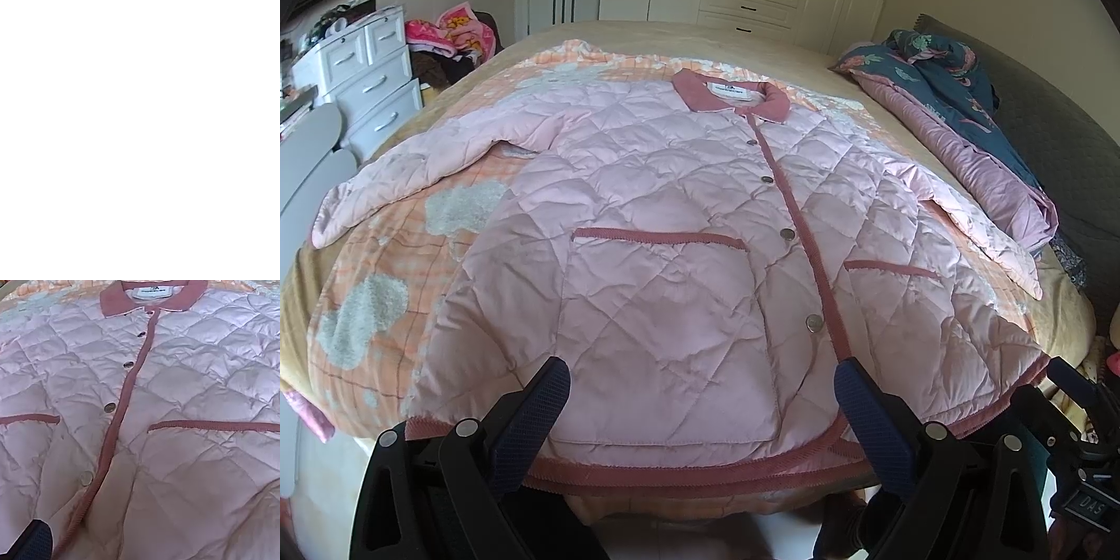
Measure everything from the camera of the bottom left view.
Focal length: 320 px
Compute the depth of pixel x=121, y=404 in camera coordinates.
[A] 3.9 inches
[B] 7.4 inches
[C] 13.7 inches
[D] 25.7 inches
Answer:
[C]
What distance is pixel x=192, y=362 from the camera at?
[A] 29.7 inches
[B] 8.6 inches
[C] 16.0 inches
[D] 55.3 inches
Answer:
[C]
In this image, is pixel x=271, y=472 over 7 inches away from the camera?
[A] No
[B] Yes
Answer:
[B]
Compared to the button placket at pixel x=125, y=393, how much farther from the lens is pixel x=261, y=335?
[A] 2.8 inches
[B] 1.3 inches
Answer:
[A]
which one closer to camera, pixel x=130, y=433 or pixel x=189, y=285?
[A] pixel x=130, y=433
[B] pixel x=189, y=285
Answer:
[A]
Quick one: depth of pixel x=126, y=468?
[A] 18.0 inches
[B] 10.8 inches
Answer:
[B]
